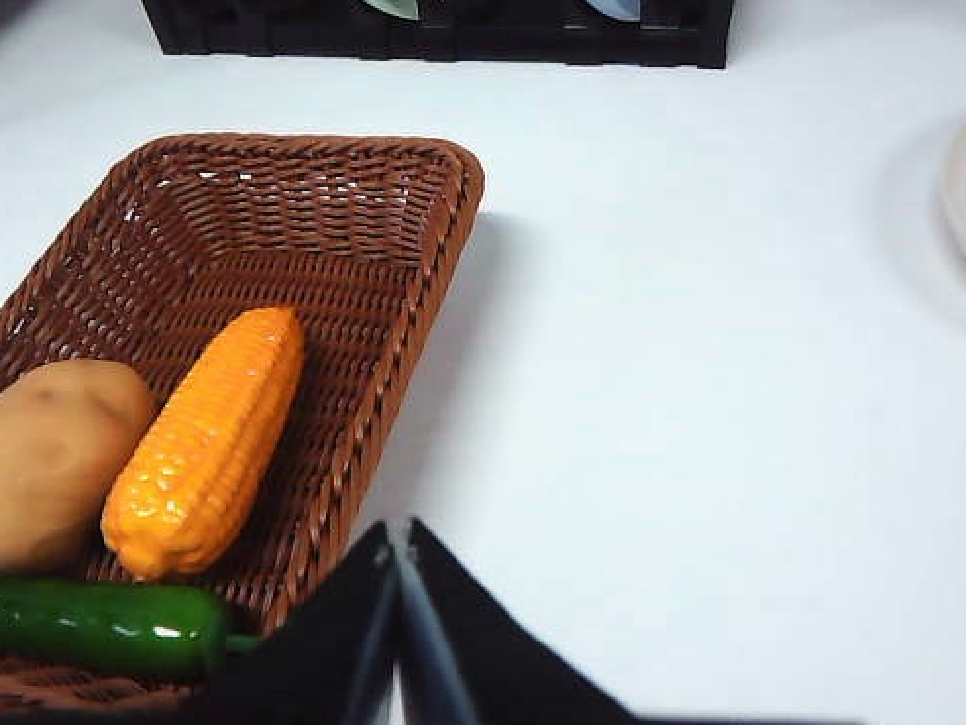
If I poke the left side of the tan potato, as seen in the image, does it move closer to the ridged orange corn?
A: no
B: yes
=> B: yes
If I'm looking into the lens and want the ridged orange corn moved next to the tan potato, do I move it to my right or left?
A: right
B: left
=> A: right
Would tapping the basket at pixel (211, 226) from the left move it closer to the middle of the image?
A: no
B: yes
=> B: yes
